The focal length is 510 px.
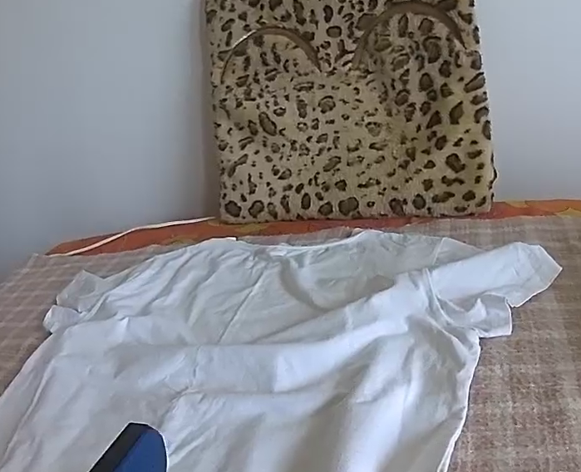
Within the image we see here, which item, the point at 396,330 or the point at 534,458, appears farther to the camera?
the point at 396,330

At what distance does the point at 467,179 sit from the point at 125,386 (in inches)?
17.21

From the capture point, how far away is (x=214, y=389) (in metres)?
0.37

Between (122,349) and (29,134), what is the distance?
0.64 m

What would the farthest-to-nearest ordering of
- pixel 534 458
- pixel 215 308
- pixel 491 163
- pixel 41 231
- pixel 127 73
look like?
1. pixel 41 231
2. pixel 127 73
3. pixel 491 163
4. pixel 215 308
5. pixel 534 458

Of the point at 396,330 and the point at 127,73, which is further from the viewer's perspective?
the point at 127,73

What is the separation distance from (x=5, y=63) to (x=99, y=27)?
24.7 cm

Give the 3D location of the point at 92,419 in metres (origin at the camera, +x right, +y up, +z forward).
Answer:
(-0.159, -0.138, 0.362)

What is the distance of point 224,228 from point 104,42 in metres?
0.39

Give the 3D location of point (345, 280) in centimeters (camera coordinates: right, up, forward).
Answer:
(5.2, -4.2, 48.7)

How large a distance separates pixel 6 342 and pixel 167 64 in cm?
46.3

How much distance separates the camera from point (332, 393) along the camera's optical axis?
33.9 cm

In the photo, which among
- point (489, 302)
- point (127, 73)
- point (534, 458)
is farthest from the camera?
point (127, 73)

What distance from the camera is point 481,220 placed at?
0.56 meters

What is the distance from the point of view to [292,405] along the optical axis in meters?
0.34

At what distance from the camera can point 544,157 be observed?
64.7 centimetres

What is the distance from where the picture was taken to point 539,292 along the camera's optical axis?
0.40 metres

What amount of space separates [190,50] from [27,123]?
15.15 inches

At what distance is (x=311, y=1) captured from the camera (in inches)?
24.14

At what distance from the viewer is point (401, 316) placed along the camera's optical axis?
39.6 cm

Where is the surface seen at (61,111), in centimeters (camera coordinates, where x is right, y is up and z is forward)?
(-41.8, 22.6, 84.2)

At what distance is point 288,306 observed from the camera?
46.9 centimetres

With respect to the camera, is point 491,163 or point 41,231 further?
point 41,231
